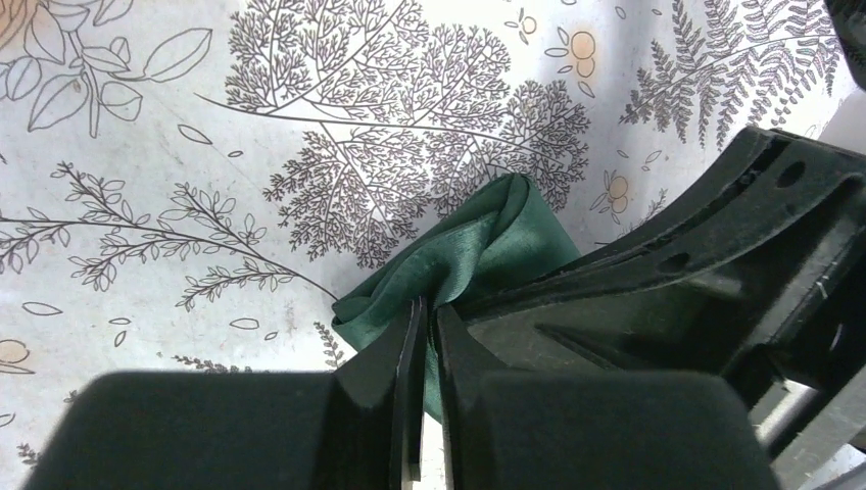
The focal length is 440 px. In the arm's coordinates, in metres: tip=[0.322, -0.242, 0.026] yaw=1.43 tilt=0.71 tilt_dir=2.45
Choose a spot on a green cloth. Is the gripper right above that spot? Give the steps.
Green cloth: at (500, 242)
Spot straight below the gripper: (413, 291)
Offset right in the image ≈ 0.023 m
Offset up in the image ≈ 0.021 m
Image right, in the arm's axes = (cos(yaw), sin(yaw)) = (cos(1.43), sin(1.43)) = (0.140, 0.990)
Image up, in the arm's axes = (-sin(yaw), cos(yaw)) = (-0.990, 0.140)
Move = offset right * image right + offset up * image up = 0.023 * (0.140, 0.990) + 0.021 * (-0.990, 0.140) = (-0.018, 0.026) m
New position = tip + move = (0.322, -0.242) + (-0.018, 0.026) = (0.304, -0.216) m
Distance to move = sqrt((-0.018)^2 + 0.026^2) = 0.032 m
Lined up (within 0.02 m)? 0.032 >= 0.02, so no
